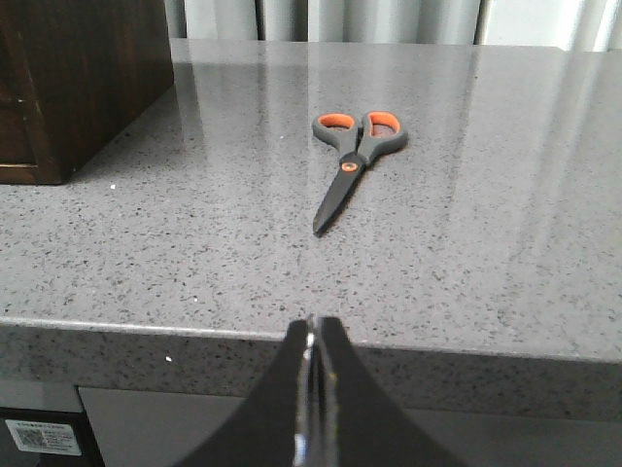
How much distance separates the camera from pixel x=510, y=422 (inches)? approximately 8.6 inches
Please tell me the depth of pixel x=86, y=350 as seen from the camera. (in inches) approximately 8.6 inches
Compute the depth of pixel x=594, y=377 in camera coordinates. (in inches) approximately 7.9 inches
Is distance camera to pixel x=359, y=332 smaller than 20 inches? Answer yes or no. yes
